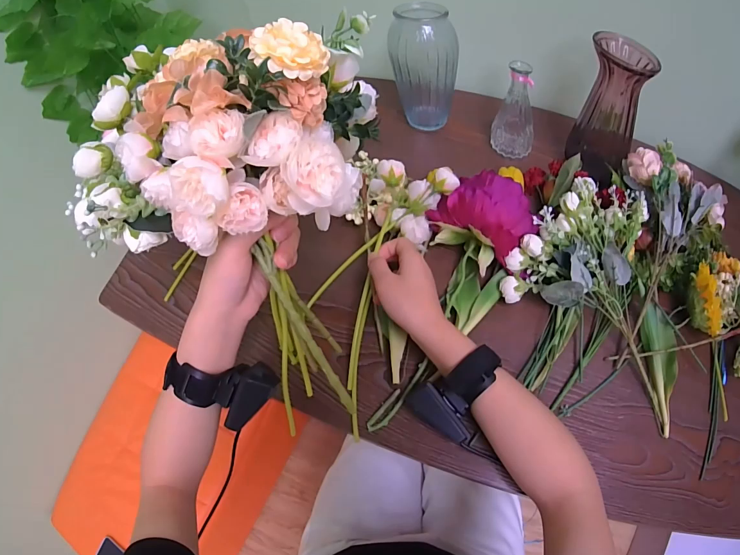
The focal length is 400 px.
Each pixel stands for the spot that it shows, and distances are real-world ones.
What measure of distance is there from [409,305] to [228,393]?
0.602ft

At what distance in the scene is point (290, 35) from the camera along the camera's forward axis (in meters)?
0.171

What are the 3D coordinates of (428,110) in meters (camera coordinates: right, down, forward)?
(0.096, -0.252, 0.563)

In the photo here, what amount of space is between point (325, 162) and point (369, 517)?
1.673ft

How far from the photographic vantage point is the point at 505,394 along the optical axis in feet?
1.074

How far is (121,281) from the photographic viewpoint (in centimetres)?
51.5

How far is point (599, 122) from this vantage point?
0.443 m

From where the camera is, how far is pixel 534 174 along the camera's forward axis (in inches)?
19.55

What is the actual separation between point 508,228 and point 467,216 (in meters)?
0.048

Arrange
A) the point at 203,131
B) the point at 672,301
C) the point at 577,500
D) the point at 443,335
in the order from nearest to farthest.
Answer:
1. the point at 203,131
2. the point at 577,500
3. the point at 443,335
4. the point at 672,301

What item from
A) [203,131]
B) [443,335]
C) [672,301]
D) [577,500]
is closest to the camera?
[203,131]

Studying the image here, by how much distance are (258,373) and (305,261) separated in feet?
0.670

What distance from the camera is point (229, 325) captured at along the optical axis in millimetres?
292

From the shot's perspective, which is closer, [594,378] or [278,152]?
[278,152]

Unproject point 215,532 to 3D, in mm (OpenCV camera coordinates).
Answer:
(-344, 615, 747)

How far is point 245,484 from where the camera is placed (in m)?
0.827

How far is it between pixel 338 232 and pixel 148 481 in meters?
0.364

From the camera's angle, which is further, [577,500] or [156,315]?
[156,315]

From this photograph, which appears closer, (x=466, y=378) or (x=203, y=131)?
(x=203, y=131)

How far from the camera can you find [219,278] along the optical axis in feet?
0.880

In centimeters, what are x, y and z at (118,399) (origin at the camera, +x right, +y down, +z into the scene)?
(-57.0, 28.5, 74.4)

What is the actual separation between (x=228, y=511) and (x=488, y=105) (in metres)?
1.033

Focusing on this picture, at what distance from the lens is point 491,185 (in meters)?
0.419
